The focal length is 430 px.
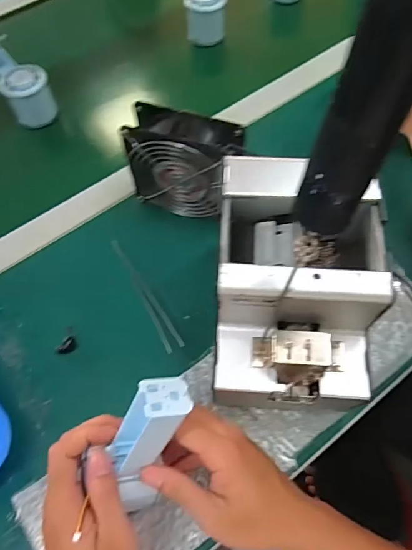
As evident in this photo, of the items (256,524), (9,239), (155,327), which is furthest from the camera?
(9,239)

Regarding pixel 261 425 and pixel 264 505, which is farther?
pixel 261 425

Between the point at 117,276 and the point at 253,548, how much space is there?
28.1cm

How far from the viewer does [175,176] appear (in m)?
0.442

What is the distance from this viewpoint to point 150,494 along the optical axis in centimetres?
33.9

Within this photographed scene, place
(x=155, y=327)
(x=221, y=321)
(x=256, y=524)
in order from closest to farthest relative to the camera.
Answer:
(x=256, y=524), (x=221, y=321), (x=155, y=327)

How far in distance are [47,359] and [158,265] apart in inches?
5.85

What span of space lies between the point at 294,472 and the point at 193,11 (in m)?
0.616

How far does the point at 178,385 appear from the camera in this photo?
0.280 m

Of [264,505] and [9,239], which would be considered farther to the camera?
[9,239]

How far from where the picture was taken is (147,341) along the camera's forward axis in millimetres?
432

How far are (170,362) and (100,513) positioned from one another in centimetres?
15.3

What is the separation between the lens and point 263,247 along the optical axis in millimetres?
337

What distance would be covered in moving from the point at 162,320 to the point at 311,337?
0.555 feet

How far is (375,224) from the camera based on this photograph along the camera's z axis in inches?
12.78

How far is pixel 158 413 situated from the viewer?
26.1 centimetres

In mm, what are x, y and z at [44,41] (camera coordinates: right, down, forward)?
(-294, -424, 775)

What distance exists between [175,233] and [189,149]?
0.109m

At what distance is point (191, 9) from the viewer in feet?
2.024

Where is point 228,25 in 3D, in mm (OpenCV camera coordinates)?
(36, -401, 686)

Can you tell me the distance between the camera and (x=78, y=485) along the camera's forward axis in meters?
0.302

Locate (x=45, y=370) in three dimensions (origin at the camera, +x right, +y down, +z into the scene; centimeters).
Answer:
(-16.0, 9.5, 42.4)

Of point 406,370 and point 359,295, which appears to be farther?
point 406,370
